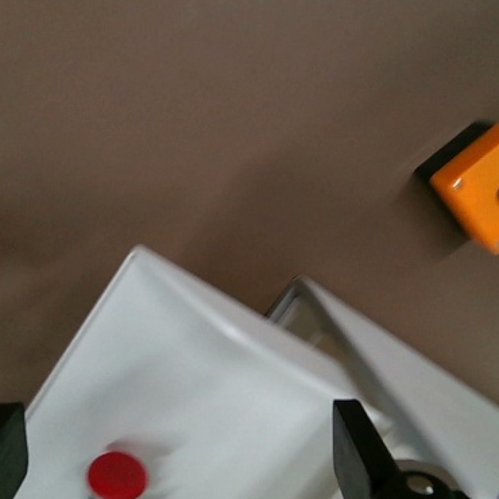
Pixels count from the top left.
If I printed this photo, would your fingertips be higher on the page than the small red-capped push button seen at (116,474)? yes
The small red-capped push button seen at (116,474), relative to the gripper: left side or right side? left
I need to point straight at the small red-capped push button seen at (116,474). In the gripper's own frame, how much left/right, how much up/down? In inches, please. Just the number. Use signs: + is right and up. -1.9, -4.7
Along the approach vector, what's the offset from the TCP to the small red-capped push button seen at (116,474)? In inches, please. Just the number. 5.9
